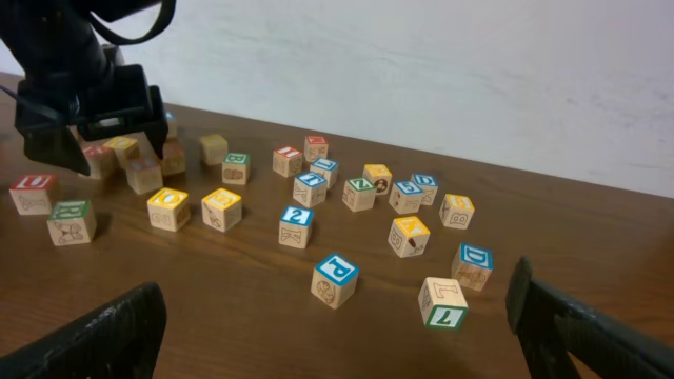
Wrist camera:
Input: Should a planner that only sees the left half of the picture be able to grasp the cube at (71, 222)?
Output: yes
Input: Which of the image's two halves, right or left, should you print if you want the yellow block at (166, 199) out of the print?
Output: right
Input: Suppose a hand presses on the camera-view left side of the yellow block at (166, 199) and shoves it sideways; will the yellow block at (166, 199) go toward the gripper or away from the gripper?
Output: toward the gripper
